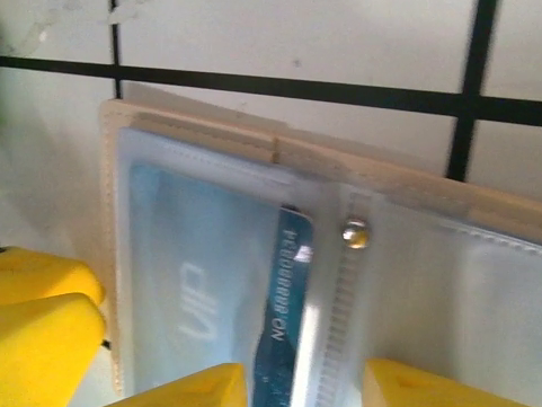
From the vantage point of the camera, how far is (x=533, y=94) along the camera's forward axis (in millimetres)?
70

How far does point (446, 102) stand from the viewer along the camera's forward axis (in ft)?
0.257

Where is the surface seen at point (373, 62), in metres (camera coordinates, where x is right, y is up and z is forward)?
(0.020, 0.027, 0.085)

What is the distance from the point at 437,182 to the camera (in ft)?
0.266

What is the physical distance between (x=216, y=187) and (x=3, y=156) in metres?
0.126

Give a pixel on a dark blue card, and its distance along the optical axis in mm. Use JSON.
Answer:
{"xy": [280, 307], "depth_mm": 104}

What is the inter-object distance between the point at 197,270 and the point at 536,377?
0.268ft

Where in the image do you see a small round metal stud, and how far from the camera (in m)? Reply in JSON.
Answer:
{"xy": [355, 233], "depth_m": 0.089}

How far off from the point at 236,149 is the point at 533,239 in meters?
0.067

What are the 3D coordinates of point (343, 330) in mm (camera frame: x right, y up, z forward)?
(16, -28, 95)

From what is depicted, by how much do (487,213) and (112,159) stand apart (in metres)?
0.110

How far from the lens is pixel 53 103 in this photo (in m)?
0.158

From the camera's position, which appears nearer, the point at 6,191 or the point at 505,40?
the point at 505,40

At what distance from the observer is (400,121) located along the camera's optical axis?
0.276 ft

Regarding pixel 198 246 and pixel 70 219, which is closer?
pixel 198 246

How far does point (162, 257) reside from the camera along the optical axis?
0.129m

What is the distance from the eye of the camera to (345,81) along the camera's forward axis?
8.9 centimetres

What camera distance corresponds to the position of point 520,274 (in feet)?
0.228

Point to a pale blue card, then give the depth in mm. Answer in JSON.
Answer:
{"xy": [193, 297], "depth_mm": 124}

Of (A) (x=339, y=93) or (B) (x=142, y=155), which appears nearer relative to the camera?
(A) (x=339, y=93)
